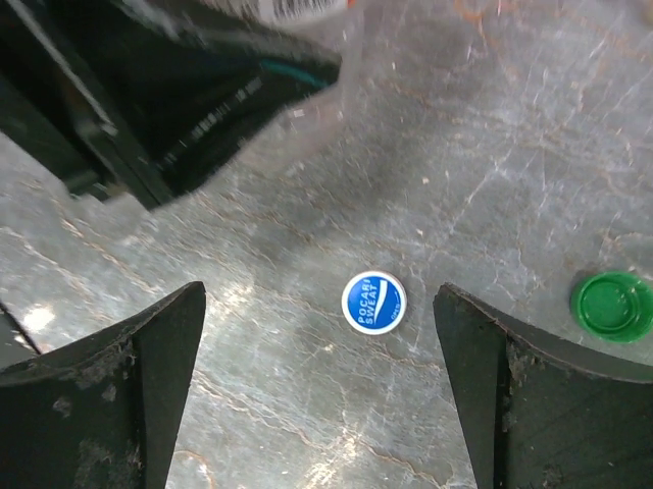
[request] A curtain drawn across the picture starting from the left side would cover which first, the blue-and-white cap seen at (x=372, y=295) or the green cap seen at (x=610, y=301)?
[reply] The blue-and-white cap
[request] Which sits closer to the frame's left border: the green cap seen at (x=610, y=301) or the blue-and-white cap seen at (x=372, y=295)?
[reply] The blue-and-white cap
